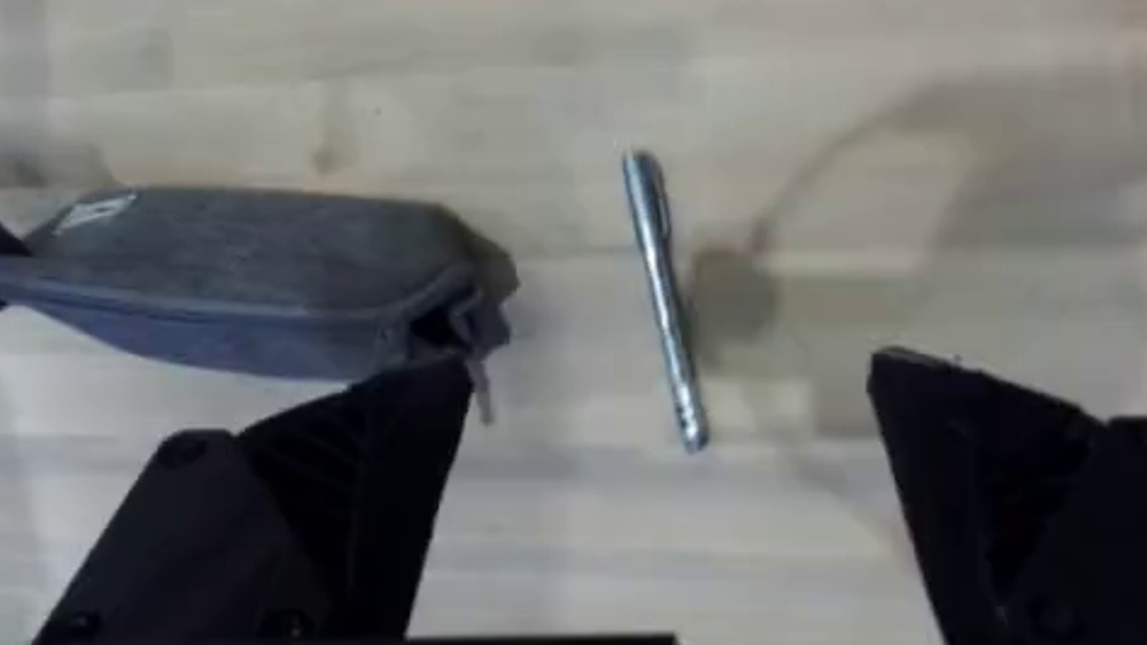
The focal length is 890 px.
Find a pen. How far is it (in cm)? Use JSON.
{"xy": [663, 304], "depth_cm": 40.6}
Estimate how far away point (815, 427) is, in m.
0.408
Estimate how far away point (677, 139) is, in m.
0.403
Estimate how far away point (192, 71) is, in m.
0.448
